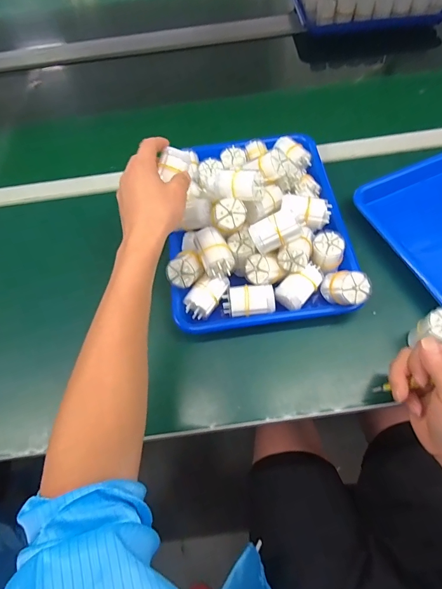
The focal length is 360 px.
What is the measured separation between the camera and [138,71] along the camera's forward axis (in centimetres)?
94.2

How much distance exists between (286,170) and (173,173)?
0.15m

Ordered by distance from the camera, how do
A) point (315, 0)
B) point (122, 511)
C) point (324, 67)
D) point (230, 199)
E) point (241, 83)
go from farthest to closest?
point (241, 83), point (324, 67), point (315, 0), point (230, 199), point (122, 511)

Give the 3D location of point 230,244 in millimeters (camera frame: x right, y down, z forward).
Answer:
(13, -66, 465)

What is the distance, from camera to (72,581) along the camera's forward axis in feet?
0.72

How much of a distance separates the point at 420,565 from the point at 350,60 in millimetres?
983

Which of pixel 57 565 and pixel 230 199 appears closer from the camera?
pixel 57 565

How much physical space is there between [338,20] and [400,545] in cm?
96.9

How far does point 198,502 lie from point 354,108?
118.8 cm

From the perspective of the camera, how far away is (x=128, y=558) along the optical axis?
0.23 m

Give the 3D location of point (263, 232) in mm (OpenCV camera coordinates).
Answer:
(51, -74, 423)

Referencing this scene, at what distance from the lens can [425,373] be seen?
0.35m

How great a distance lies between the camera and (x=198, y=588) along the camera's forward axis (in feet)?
3.16

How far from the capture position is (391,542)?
18.03 inches

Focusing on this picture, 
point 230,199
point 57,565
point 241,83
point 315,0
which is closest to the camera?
point 57,565

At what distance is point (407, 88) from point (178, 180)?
72.7 cm

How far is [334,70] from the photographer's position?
2.853 ft

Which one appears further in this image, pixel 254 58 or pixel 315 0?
pixel 254 58

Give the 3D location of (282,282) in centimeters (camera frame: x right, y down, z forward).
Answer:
(8.0, -1.6, 46.4)

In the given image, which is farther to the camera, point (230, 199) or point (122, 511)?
point (230, 199)

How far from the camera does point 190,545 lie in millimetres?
1022

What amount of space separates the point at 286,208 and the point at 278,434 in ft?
1.26

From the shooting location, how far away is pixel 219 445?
1.18m
